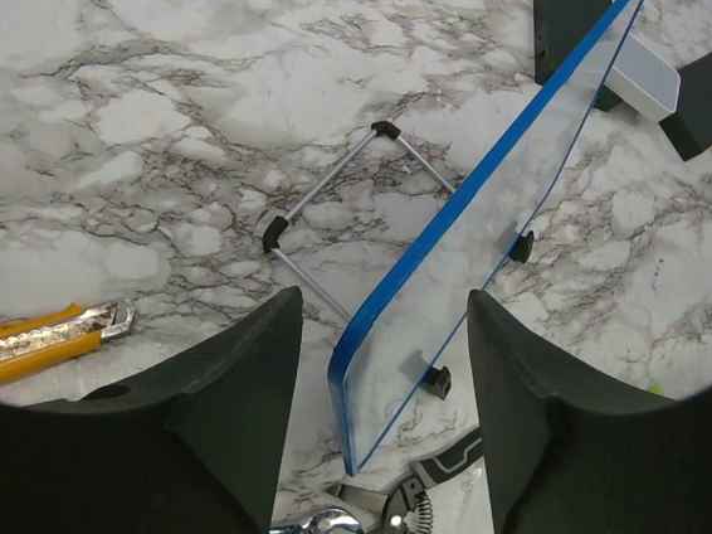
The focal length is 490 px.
Query: Along the line the hand is pointing, how far ahead of the fingertips does the yellow utility knife lie? (Unit: centimetres) Return JSON.
Result: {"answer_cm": 4.5}
Query: How far is the yellow utility knife displaced sideways from the gripper fingers? (Unit: centimetres) Return JSON. Count left as positive.
Result: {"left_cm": 19.4}
